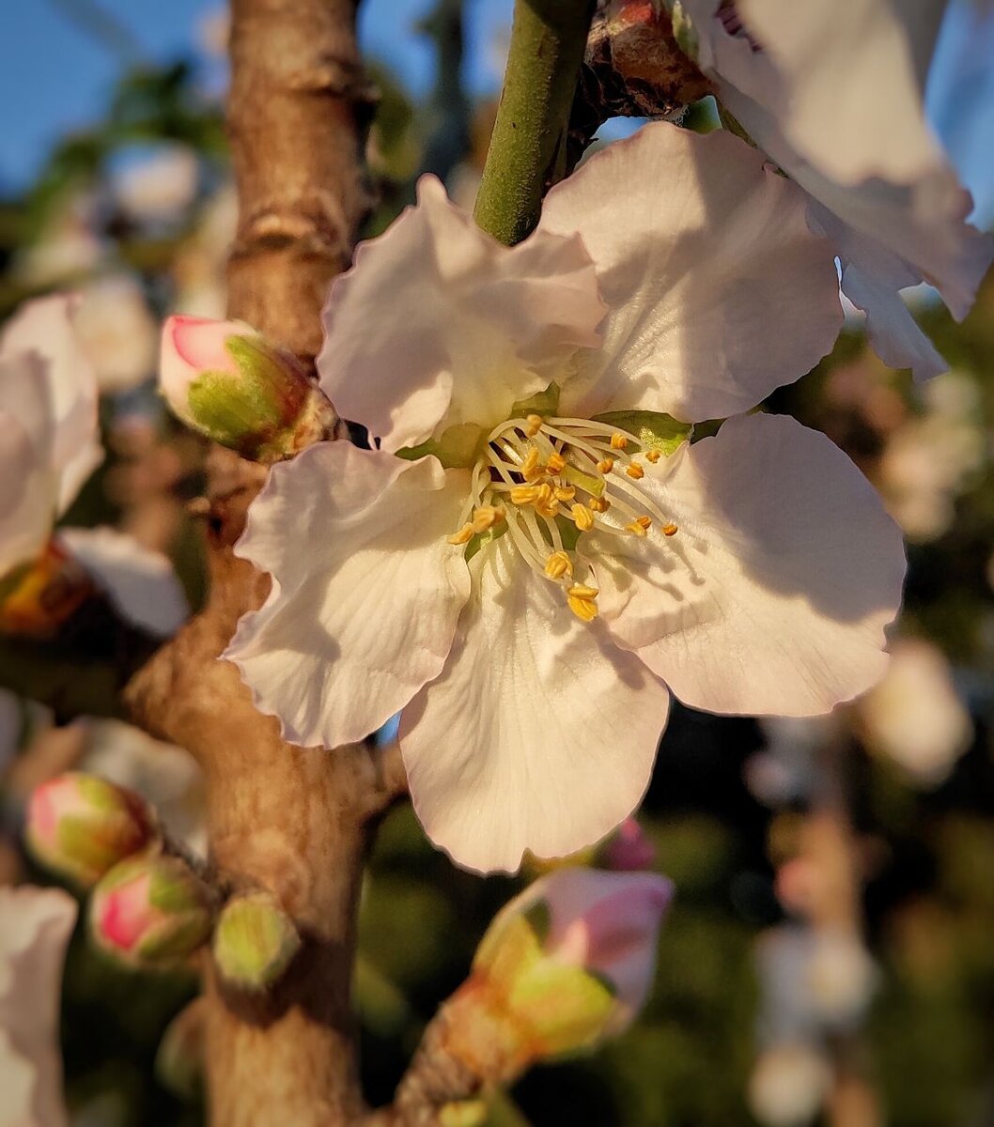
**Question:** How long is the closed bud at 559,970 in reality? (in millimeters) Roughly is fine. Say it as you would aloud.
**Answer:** eighteen millimetres

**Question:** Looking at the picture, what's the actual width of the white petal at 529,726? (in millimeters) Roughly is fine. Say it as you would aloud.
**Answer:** seventeen millimetres

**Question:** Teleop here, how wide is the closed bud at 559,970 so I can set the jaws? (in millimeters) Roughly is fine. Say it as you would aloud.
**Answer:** eleven millimetres

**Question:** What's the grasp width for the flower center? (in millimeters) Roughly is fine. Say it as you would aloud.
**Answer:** twelve millimetres

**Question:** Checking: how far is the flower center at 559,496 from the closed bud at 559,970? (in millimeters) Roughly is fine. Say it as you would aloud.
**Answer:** thirty millimetres

